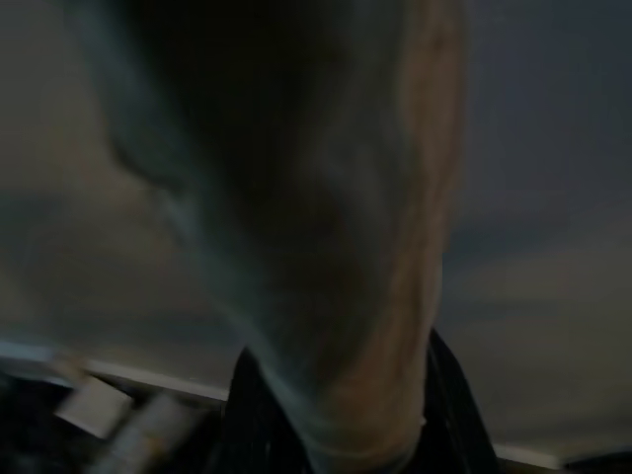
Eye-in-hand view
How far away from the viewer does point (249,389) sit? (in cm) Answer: Its depth is about 6.6cm.
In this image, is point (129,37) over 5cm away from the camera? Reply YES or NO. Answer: YES.
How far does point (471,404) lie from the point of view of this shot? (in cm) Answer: Estimated at 7.0cm.
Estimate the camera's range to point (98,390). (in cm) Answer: 53.9cm or so.
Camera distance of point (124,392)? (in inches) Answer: About 21.6in from the camera.
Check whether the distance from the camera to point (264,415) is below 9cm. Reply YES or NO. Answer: YES.
